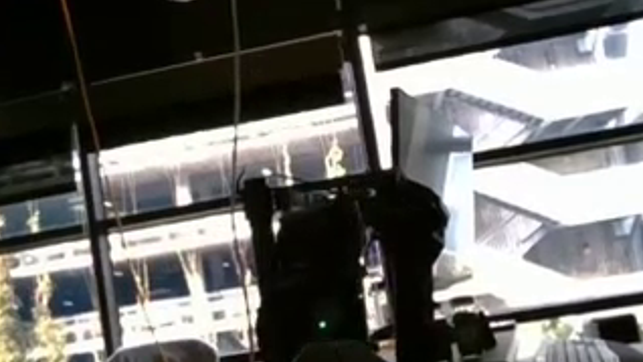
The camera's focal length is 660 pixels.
[request] Check: the surface at (316, 83) nearer than 700 centimetres to camera?
[reply] Yes
[request] How far away does the surface at (187, 354) sit from the point where this was shot?
[reply] 283 centimetres
[request] Find the distance between the surface at (516, 13) and the camera.
[reply] 320 centimetres
[request] Check: the surface at (336, 308) nearer than 100 centimetres to camera?
[reply] Yes
[request] Check: the surface at (514, 176) nearer than 100 centimetres to camera?
[reply] No
[request] What's the distance from my viewpoint to the surface at (518, 172)?
[reply] 324 centimetres
